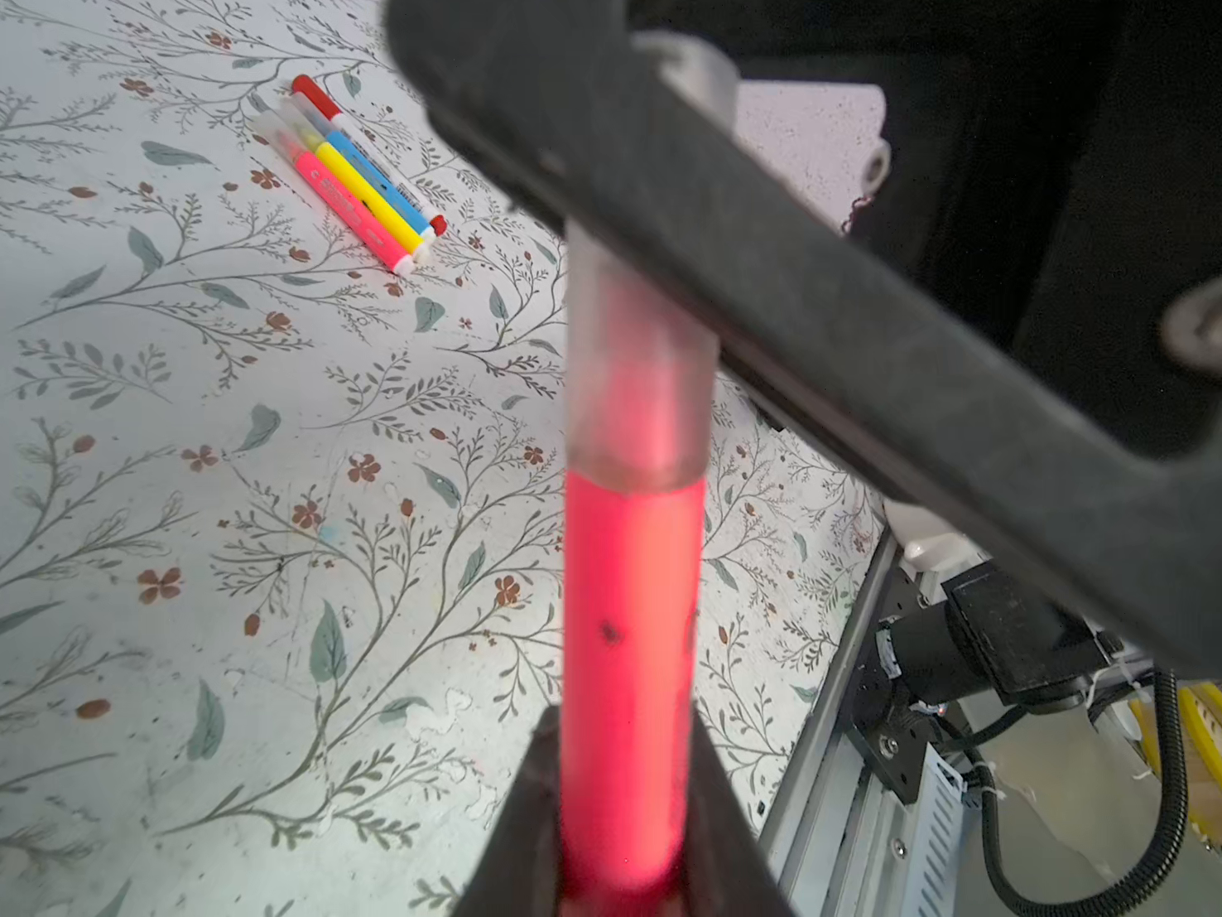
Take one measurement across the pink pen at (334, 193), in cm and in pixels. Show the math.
Physical span ≈ 14.4 cm
Edges: (257, 115), (410, 271)
Span in the image = √((410 - 257)² + (271 - 115)²) = 219 px
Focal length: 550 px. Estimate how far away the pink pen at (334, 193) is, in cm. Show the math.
Depth = focal length × physical span / span in the image = 550 × 14.4 / 219 = 36.2 cm
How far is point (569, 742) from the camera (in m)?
0.062
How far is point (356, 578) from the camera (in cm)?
26.2
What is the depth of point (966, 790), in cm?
42.7
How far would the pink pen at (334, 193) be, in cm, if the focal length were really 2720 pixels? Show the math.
Depth = focal length × physical span / span in the image = 2720 × 14.4 / 219 = 178.8 cm
